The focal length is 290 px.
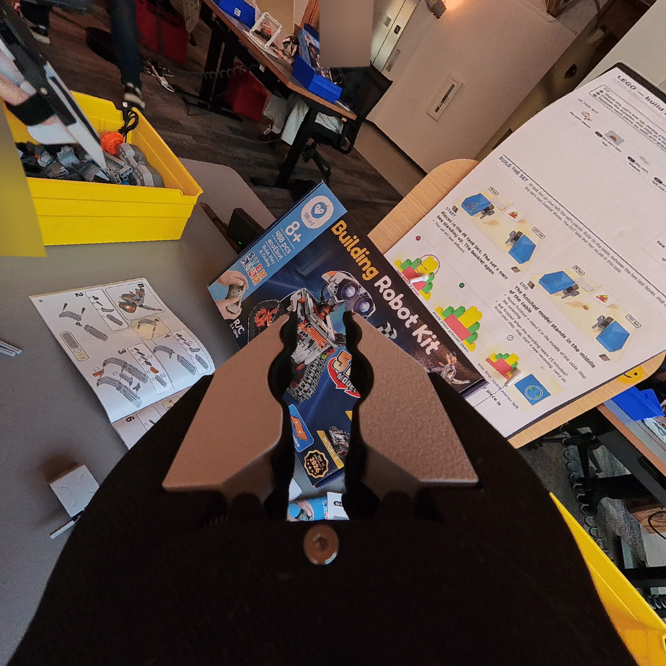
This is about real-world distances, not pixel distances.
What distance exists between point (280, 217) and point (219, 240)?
20.8 cm

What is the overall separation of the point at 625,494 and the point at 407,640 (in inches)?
107.04

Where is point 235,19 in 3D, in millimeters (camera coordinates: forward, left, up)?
(2034, 673, 2131)

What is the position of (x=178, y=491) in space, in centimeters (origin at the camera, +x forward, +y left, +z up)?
(6.1, 3.3, -3.4)

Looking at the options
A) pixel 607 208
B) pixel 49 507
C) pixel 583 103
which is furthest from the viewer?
pixel 583 103

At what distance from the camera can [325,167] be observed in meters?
3.19

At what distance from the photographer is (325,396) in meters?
0.34

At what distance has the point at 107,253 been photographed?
0.41m

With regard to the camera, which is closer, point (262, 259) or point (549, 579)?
point (549, 579)

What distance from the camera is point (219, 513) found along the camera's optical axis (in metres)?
0.06

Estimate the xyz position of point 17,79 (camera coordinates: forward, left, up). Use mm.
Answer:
(319, 345, 277)

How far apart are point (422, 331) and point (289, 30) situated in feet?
8.22

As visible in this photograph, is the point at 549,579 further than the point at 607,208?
No

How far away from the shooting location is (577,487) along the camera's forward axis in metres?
2.04

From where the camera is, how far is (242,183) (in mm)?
740

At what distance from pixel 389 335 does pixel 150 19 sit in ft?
13.06

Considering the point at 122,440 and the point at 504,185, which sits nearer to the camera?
the point at 122,440

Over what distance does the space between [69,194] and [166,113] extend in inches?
103.32

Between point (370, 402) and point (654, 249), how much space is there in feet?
1.34

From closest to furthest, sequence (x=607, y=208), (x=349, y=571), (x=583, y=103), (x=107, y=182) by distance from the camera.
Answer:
(x=349, y=571) < (x=607, y=208) < (x=583, y=103) < (x=107, y=182)

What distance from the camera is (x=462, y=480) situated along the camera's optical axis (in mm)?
64

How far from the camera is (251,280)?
0.41m

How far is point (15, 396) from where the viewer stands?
26.6 cm
